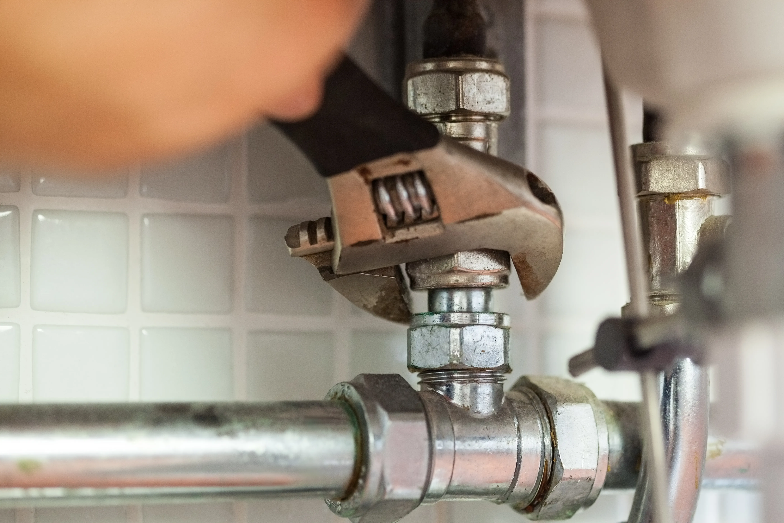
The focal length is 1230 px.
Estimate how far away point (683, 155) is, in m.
0.30
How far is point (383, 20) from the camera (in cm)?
34.7
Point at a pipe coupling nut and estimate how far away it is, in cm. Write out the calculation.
Position in the image: (459, 341)
Edges: (408, 342), (508, 340)
Apparent span = √((508 - 408)² + (342 - 340)²) = 100 px
Actual span ≈ 2.4 cm
Depth = focal length × actual span / apparent span = 1230 × 2.4 / 100 = 29.5 cm
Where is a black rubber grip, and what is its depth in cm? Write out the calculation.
Position in the image: (357, 124)
Edges: (276, 125), (431, 124)
Apparent span = √((431 - 276)² + (125 - 124)²) = 155 px
Actual span ≈ 3.2 cm
Depth = focal length × actual span / apparent span = 1230 × 3.2 / 155 = 25.4 cm
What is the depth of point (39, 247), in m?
0.32
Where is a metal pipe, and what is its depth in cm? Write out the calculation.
Position in the image: (460, 299)
Edges: (427, 300), (492, 299)
Apparent span = √((492 - 427)² + (300 - 299)²) = 65 px
Actual span ≈ 1.6 cm
Depth = focal length × actual span / apparent span = 1230 × 1.6 / 65 = 30.3 cm
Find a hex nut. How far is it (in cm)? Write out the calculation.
Position in the image: (678, 172)
Edges: (634, 165), (729, 180)
Apparent span = √((729 - 634)² + (180 - 165)²) = 96 px
Actual span ≈ 2.4 cm
Depth = focal length × actual span / apparent span = 1230 × 2.4 / 96 = 30.8 cm
